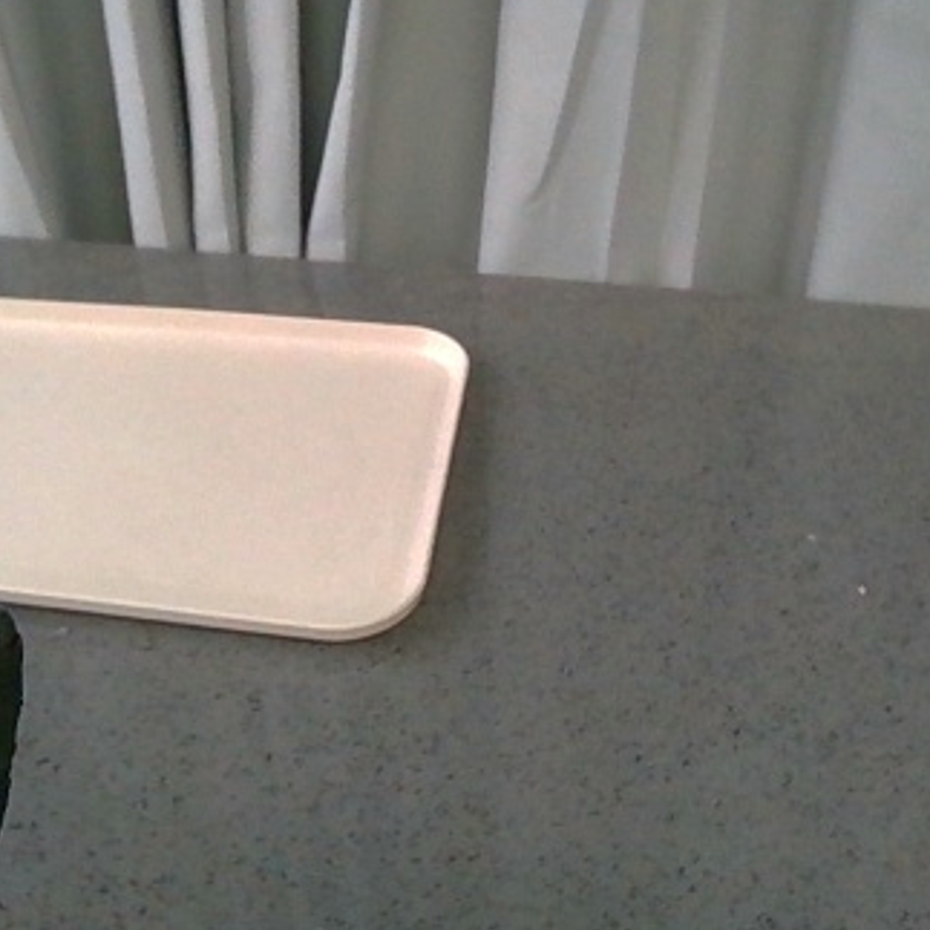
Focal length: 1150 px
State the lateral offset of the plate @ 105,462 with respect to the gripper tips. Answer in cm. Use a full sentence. The lateral move that lines the hand up with the plate @ 105,462 is 14.6 cm left.
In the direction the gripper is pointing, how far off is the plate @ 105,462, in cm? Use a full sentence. The along-axis distance from the fingertips to the plate @ 105,462 works out to 36.3 cm.
